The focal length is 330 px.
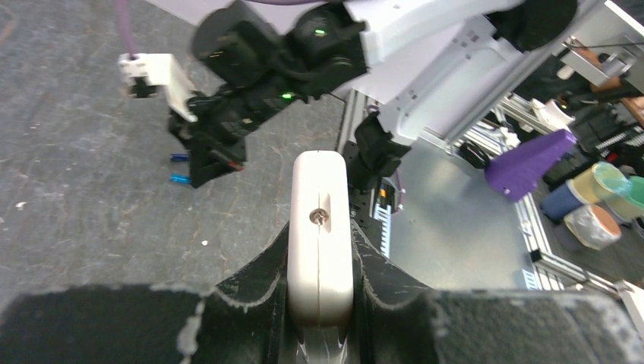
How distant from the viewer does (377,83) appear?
2.675 ft

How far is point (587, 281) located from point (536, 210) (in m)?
0.209

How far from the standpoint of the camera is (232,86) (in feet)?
1.090

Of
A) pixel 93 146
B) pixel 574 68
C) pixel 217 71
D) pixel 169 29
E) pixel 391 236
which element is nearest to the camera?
pixel 217 71

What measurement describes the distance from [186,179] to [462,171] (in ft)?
2.151

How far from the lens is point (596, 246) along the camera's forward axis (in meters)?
2.147

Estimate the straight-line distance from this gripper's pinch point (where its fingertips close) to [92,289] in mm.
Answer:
117

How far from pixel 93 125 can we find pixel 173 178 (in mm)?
136

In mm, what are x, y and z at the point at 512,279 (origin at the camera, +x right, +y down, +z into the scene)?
(381, 201, 667)

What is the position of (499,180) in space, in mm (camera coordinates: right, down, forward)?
(437, -5, 826)

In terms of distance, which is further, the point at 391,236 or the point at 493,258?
the point at 493,258

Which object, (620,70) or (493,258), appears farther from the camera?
(620,70)

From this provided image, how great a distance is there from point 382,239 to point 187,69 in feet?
1.573

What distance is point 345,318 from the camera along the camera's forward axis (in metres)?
0.083

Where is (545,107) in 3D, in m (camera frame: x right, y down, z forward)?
(0.853, -0.293, 1.265)

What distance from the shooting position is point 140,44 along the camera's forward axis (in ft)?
1.959

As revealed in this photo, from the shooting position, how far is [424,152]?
80.5 centimetres

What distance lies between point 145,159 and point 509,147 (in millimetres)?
1008

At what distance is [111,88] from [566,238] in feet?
9.492

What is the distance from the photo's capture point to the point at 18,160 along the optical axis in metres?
0.392

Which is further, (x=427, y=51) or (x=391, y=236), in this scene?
(x=427, y=51)

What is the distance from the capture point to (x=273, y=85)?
1.139 feet

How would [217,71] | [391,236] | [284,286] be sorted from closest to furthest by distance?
[284,286] → [217,71] → [391,236]

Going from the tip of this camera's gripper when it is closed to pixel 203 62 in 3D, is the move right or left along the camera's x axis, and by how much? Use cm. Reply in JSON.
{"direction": "left", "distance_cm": 11.1}

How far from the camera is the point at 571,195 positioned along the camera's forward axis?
2.324 m

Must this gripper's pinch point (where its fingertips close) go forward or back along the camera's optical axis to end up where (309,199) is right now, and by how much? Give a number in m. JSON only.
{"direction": "back", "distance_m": 0.057}

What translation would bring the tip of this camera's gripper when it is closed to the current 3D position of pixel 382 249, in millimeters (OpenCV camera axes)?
(97, 97, 411)
